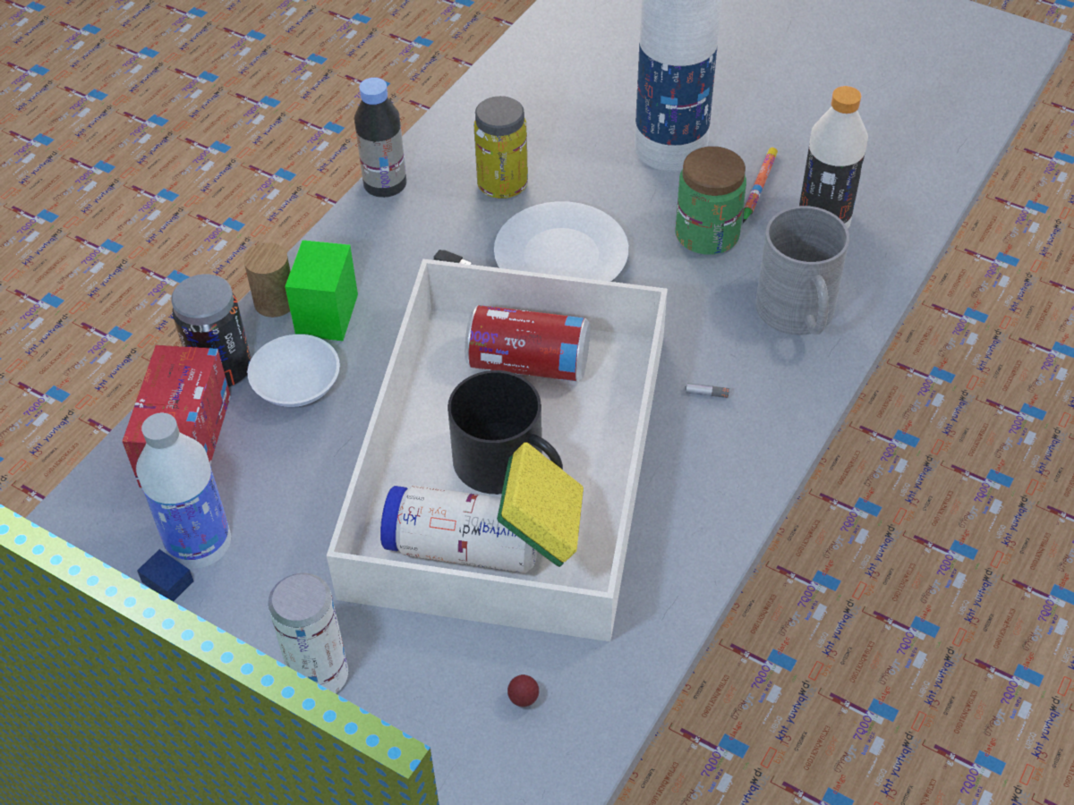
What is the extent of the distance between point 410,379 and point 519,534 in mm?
305

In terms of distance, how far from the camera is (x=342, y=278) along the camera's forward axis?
1.567 meters

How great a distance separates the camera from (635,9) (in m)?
1.967

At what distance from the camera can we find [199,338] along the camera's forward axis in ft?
4.898

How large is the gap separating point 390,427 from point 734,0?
840mm

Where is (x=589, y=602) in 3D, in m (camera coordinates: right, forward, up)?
(0.046, 1.317, -0.177)

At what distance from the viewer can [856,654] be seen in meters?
2.190

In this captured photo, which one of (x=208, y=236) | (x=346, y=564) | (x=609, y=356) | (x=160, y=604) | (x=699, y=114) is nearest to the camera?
(x=160, y=604)

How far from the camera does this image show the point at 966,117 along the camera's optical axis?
5.969 feet

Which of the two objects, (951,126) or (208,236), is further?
(208,236)

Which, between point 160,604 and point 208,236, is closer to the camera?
point 160,604

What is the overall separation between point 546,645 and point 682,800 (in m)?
0.785

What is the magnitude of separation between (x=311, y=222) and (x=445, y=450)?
1.380m

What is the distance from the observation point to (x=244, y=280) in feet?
8.834

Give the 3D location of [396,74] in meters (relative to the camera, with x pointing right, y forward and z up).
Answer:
(-0.288, 3.059, 0.675)

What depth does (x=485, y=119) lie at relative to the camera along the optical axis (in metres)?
1.659

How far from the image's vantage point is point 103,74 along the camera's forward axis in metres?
3.073
